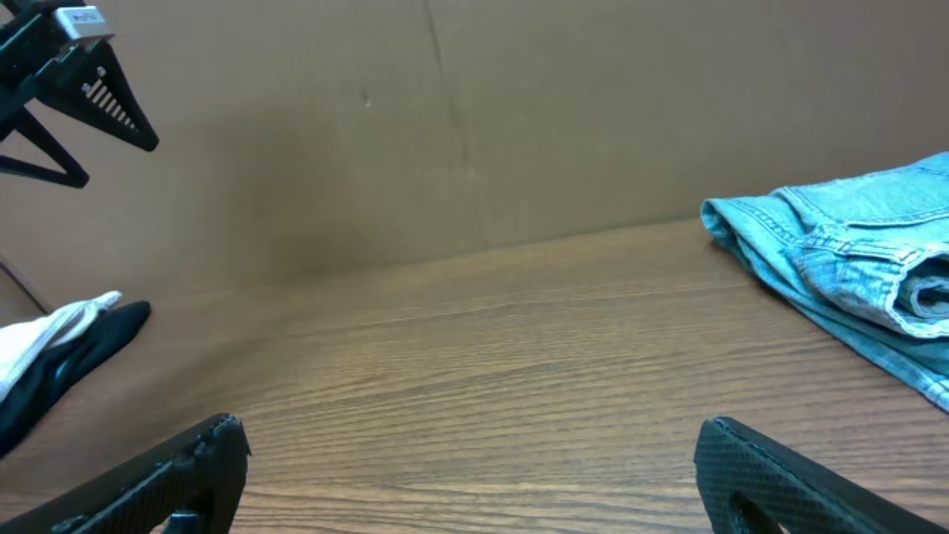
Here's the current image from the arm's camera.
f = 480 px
Tell me the sideways distance I'd have to cover to line up with the denim. Give it in metres.
Answer: 0.260 to the right
Report the distance the denim lies ahead of the fingertips along the gripper's heading. Give it in metres. Number only.
Answer: 0.244
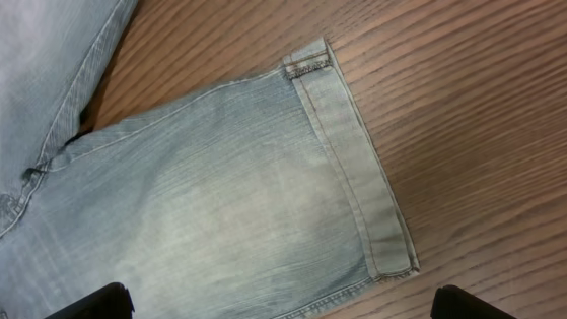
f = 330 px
Tell me the sideways distance I'd have to cover to line up with the denim. Give it in metres.
Answer: 0.059 to the left
Report the distance the denim lies ahead of the fingertips along the gripper's heading. Give it in metres. Number only.
Answer: 0.190
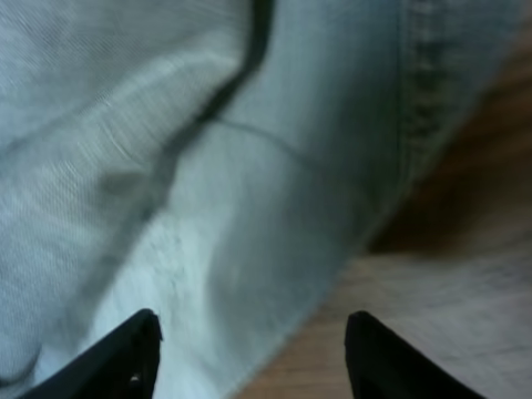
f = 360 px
Tell me the sideways distance I'd have to cover to line up with the denim. Give it in metres.
Answer: 0.008 to the left
Report the distance the denim lies ahead of the fingertips along the gripper's heading. Give it in metres. Number only.
Answer: 0.047
